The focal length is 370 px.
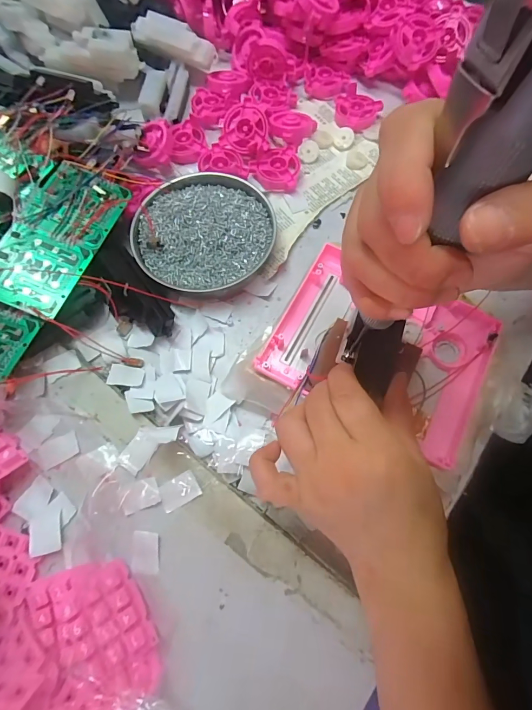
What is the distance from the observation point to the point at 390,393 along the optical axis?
254 mm

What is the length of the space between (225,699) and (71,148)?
0.477 metres

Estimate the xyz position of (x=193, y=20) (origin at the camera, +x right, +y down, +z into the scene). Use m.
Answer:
(-0.091, -0.419, 0.451)

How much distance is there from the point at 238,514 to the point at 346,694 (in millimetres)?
130

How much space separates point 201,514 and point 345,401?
0.147 m

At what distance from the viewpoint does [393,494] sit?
0.205 meters

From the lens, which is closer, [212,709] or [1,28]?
[212,709]

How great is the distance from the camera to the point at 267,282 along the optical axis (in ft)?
1.177

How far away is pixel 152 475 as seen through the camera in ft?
0.960

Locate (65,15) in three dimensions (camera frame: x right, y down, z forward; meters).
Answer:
(-0.220, -0.373, 0.399)

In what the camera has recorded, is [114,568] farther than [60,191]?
No

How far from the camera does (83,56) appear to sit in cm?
39.2

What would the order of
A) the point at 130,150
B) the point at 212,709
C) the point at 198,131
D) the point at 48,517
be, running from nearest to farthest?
the point at 212,709 → the point at 48,517 → the point at 130,150 → the point at 198,131

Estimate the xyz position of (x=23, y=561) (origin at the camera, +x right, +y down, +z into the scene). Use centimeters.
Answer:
(-17.3, 14.6, 27.3)

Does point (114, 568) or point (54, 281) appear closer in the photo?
point (114, 568)

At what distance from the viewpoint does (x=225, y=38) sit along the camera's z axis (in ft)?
1.427

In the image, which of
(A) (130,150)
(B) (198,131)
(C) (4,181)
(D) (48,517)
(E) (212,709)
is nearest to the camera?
(E) (212,709)

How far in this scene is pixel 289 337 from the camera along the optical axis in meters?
0.311

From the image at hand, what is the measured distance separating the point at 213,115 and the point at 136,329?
0.264 metres

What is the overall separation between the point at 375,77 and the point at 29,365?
0.500 m

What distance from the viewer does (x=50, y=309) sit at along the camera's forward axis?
301 mm

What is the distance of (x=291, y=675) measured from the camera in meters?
0.257

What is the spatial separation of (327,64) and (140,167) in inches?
9.97
